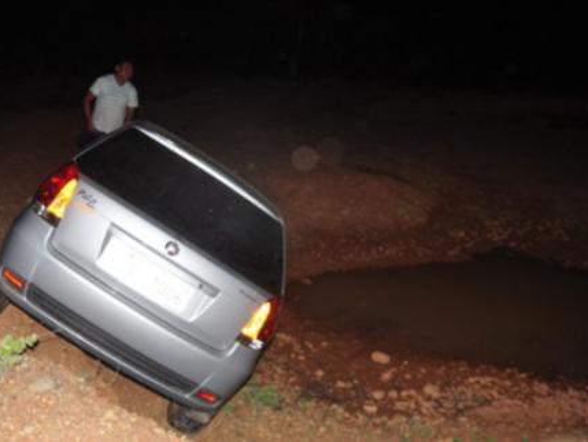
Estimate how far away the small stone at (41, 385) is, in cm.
375.6
